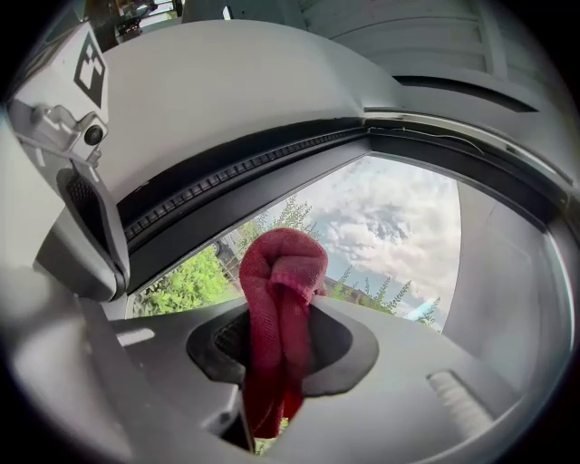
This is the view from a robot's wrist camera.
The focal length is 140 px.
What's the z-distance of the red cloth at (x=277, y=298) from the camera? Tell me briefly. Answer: The range from the camera to the red cloth at (x=277, y=298) is 81 millimeters.
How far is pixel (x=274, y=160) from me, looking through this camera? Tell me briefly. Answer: The z-distance from the camera to pixel (x=274, y=160) is 215 millimeters.
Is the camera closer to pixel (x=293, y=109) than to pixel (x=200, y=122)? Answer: No
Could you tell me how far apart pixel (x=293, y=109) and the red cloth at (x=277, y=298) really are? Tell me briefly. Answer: Pixel (x=293, y=109) and the red cloth at (x=277, y=298) are 326 millimeters apart.
